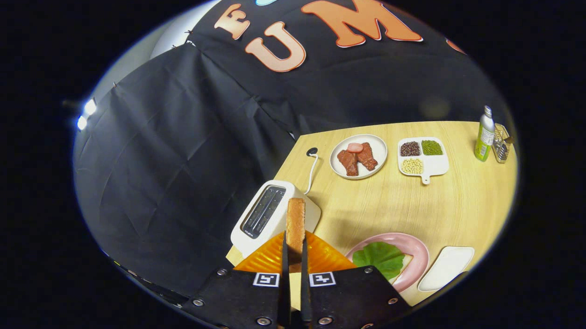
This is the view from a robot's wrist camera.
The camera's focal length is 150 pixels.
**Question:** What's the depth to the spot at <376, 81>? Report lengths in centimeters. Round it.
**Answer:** That's 47cm.

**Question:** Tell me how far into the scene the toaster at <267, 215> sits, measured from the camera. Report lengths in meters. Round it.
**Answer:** Close to 0.31m.

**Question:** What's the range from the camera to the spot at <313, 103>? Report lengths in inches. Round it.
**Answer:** Roughly 32in.

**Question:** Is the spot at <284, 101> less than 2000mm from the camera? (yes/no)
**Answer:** yes

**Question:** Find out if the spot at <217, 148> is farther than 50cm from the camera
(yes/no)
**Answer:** yes

